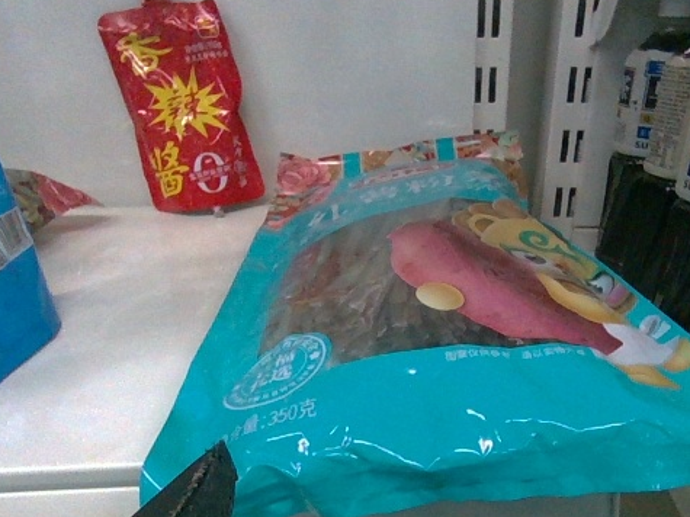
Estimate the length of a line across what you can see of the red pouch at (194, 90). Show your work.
True span ≈ 8.8 cm
Edges: (129, 111), (239, 76)
Span in pixels = sqrt((239 - 129)^2 + (111 - 76)^2) = 115 px
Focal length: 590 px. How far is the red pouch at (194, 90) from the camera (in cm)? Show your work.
Depth = focal length * true span / span in pixels = 590 * 8.8 / 115 = 45.1 cm
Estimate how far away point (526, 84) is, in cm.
49.5
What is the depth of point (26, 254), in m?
0.292
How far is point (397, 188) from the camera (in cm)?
37.0
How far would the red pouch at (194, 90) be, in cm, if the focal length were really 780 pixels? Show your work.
Depth = focal length * true span / span in pixels = 780 * 8.8 / 115 = 59.7 cm
